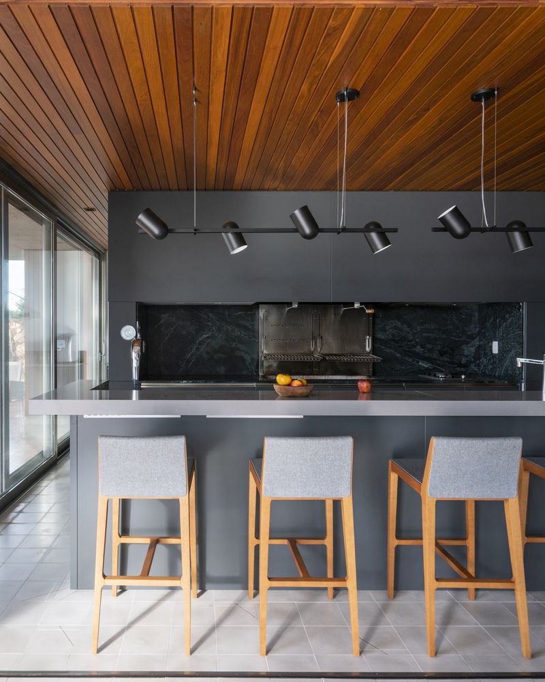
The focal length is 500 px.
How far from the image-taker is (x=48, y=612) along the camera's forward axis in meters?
2.46

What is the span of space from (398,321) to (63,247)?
386 centimetres

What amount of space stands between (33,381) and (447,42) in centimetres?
422

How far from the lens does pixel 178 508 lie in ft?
8.96

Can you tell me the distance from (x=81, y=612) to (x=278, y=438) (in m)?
1.37

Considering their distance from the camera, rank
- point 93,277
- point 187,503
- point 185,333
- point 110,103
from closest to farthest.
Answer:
point 187,503 → point 110,103 → point 185,333 → point 93,277

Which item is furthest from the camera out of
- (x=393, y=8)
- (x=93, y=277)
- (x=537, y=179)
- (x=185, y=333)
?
(x=93, y=277)

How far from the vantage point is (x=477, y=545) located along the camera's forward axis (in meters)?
2.75

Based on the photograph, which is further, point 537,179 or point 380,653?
point 537,179

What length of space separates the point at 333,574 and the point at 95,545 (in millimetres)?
1289

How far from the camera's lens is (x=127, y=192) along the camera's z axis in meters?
4.34

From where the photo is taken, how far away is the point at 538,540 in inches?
103

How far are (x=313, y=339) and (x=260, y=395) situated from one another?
230cm

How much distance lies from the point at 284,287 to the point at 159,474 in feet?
8.21

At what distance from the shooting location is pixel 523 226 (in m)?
2.90

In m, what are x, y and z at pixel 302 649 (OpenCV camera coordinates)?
(0.13, 1.34, 2.18)

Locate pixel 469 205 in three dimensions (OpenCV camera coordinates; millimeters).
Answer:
(1695, -1166, 4340)

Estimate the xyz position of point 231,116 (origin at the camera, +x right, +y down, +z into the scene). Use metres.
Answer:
(-0.23, -1.24, 2.78)

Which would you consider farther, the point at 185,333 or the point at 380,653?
the point at 185,333

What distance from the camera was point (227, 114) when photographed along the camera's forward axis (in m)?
2.75

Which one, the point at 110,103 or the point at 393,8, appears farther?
the point at 110,103

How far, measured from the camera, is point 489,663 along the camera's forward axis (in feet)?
6.93

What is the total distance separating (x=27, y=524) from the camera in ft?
11.8
